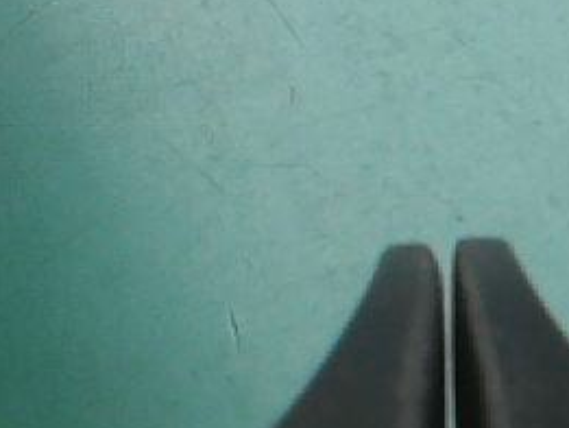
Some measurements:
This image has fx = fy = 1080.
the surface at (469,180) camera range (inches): 11.5
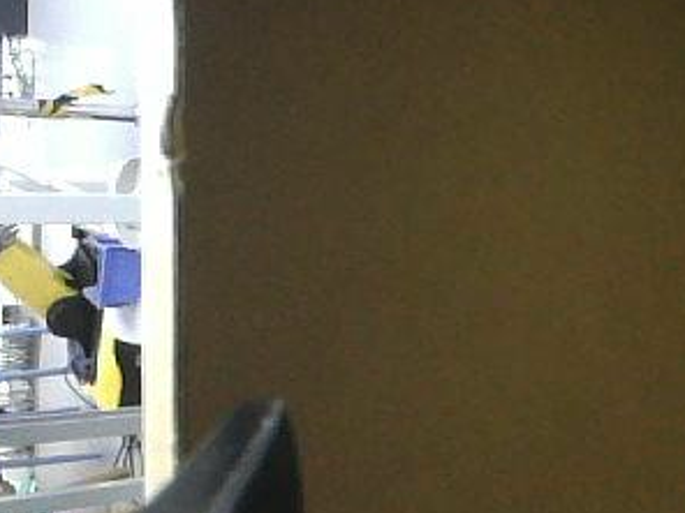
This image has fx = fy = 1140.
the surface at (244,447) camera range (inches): 4.2
